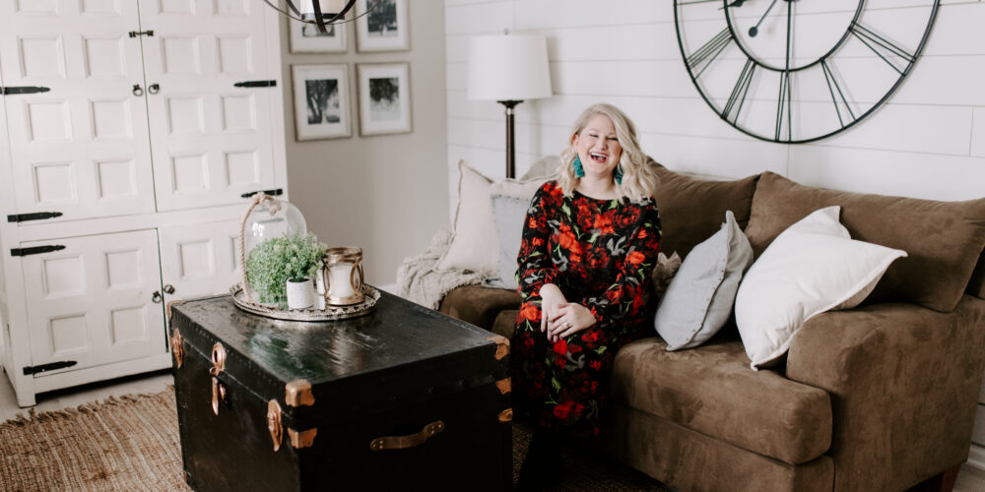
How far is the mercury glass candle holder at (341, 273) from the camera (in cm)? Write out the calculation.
Endpoints: (343, 246), (343, 306)
Actual span ≈ 17.2 cm
Span in pixels = 306 − 246 = 60 px
Focal length ≈ 850 px
Distance = focal length × actual span / span in pixels = 850 × 17.2 / 60 = 243.7 cm
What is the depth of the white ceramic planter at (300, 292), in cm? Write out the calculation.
Endpoints: (300, 278), (300, 309)
Actual span ≈ 9.0 cm
Span in pixels = 309 − 278 = 31 px
Distance = focal length × actual span / span in pixels = 850 × 9.0 / 31 = 246.8 cm
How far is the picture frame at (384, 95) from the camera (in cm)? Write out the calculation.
Endpoints: (384, 63), (384, 135)
Actual span ≈ 38.7 cm
Span in pixels = 135 − 63 = 72 px
Distance = focal length × actual span / span in pixels = 850 × 38.7 / 72 = 456.9 cm
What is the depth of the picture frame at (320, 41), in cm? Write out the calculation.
Endpoints: (289, 36), (347, 36)
Actual span ≈ 29.4 cm
Span in pixels = 347 − 289 = 58 px
Distance = focal length × actual span / span in pixels = 850 × 29.4 / 58 = 430.9 cm
